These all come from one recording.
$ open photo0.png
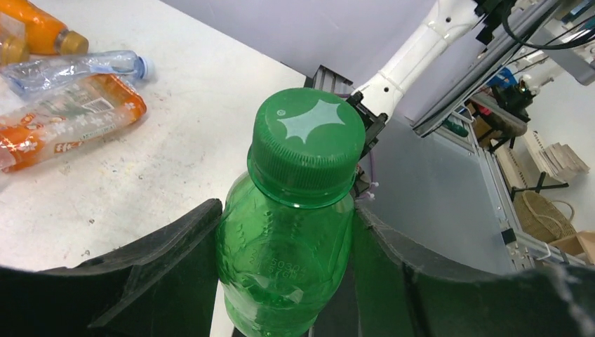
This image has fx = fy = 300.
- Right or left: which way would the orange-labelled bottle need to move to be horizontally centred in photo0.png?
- Right
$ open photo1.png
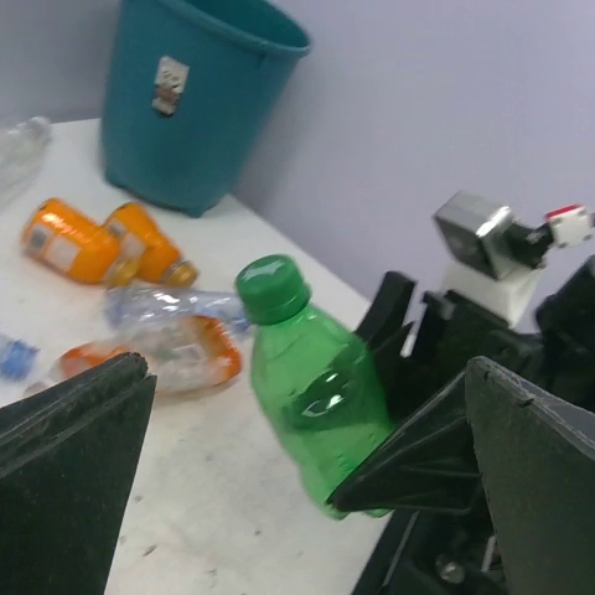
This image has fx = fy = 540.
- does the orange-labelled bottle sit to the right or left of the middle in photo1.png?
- Left
